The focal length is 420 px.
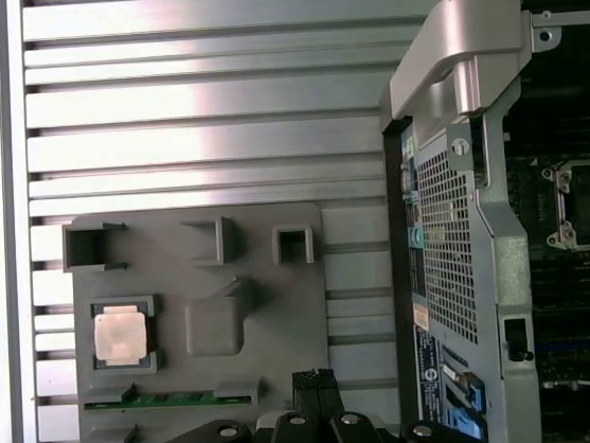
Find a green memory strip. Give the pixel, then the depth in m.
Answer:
(171, 399), 0.344 m

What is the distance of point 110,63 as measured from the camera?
37.6 centimetres

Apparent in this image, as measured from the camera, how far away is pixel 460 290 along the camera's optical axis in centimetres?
24.4

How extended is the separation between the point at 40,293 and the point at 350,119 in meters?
0.315

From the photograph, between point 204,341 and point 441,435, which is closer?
point 441,435

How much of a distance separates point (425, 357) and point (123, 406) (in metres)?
0.248

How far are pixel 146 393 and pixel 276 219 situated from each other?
187mm

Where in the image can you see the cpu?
(124, 337)

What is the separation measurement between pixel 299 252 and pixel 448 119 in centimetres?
16.6

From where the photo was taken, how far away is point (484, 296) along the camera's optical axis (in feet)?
0.692

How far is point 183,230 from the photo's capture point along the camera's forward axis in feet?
1.192

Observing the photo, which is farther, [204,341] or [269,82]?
[269,82]

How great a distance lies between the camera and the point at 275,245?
0.323 m

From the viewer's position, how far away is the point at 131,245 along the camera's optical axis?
0.363 m

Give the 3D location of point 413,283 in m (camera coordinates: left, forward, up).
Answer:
(-0.096, 0.340, -0.050)

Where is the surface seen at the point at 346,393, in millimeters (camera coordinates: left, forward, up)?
(-45, 363, -149)

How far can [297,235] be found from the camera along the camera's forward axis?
13.38 inches

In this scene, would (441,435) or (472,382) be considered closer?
(441,435)

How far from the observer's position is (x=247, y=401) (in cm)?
33.5
